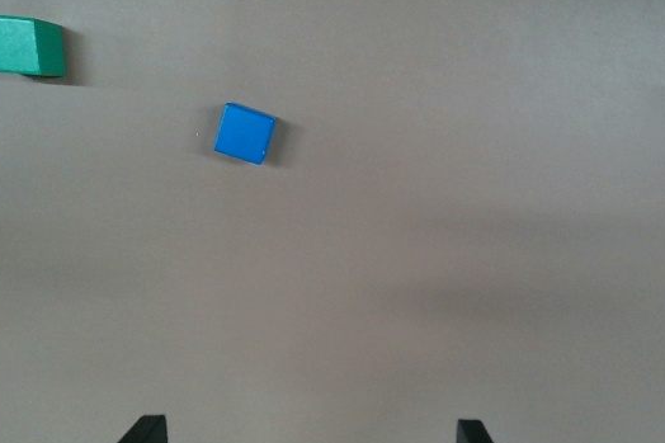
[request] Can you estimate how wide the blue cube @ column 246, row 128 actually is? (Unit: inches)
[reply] 2.0 in
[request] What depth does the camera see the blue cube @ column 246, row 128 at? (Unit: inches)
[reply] 19.4 in
